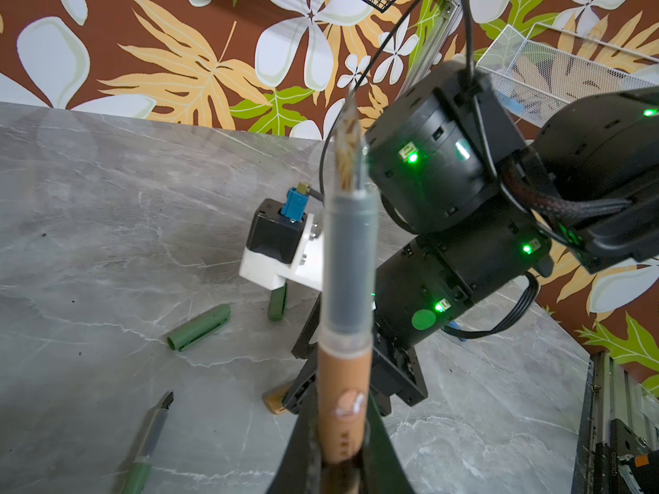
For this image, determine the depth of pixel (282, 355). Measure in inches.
~11.0 in

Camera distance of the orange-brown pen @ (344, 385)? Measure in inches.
~2.4 in

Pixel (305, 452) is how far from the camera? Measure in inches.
~2.6 in

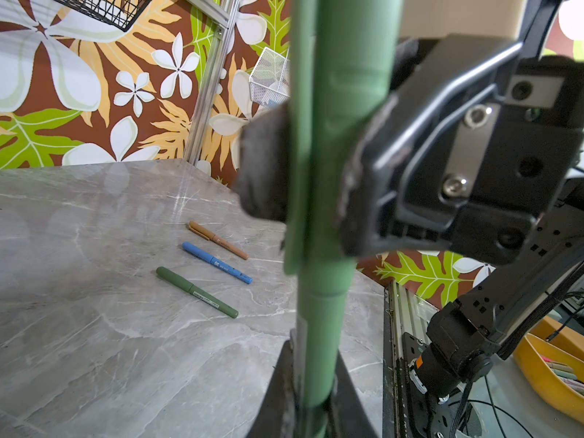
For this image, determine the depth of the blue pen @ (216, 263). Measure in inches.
~17.8 in

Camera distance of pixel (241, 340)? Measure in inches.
~14.0 in

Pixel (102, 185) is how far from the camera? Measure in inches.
~20.3 in

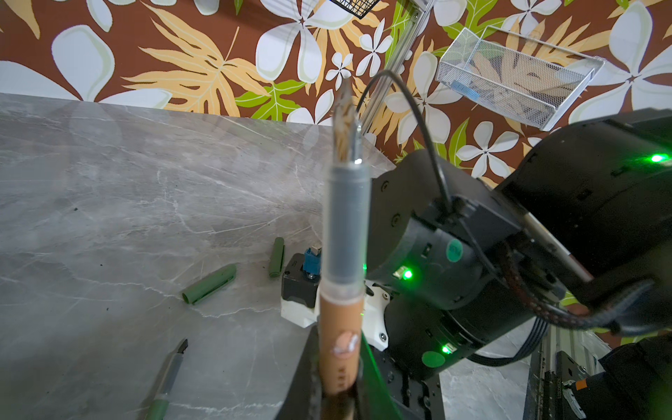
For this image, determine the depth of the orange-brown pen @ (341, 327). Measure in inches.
~2.3 in

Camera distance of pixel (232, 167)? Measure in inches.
~16.4 in

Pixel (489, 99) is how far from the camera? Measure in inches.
~22.1 in

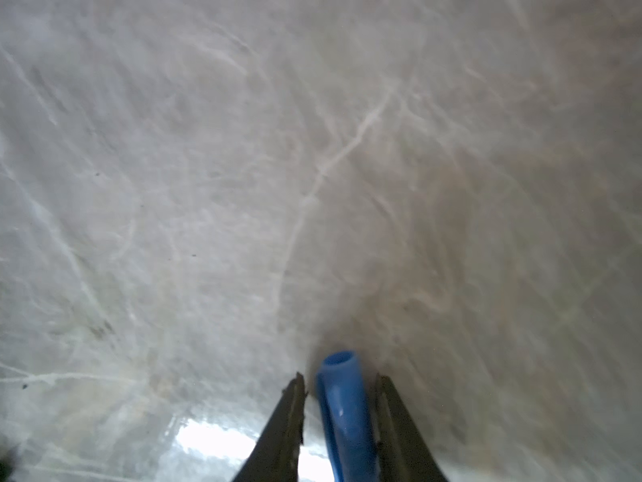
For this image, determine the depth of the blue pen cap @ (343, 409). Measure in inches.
~3.4 in

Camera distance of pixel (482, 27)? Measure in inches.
~3.6 in

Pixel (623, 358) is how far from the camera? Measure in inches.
~3.2 in

